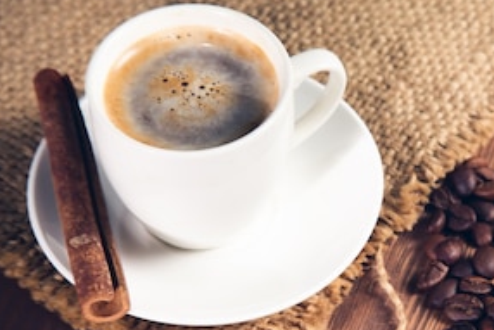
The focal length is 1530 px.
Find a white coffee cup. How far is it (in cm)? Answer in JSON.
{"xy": [216, 170], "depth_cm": 46.7}
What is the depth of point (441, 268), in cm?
55.3
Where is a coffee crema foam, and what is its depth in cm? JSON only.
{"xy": [190, 88], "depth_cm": 47.9}
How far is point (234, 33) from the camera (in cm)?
48.4
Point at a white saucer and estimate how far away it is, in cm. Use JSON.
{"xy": [261, 260], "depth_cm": 51.5}
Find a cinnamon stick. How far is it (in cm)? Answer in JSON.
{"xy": [80, 201], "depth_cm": 48.5}
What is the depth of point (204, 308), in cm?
49.9
